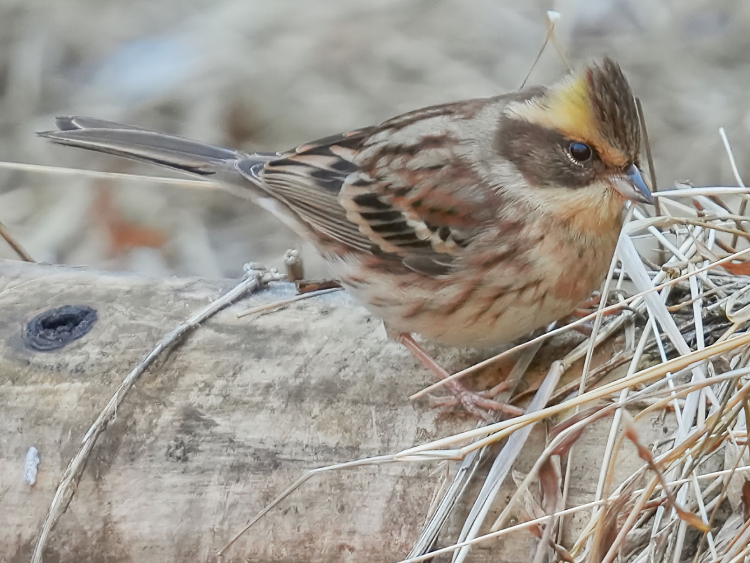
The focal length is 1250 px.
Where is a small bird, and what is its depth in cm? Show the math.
Pixel: (443, 202)
Endpoints: (46, 135), (648, 197)
Apparent size = sqrt((648 - 46)^2 + (197 - 135)^2) = 605 px
Real size ≈ 14.5 cm
Distance from the camera = focal length * real size / apparent size = 1250 * 14.5 / 605 = 30.0 cm
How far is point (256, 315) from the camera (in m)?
0.296
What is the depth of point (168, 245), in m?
0.440
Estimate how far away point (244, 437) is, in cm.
26.7
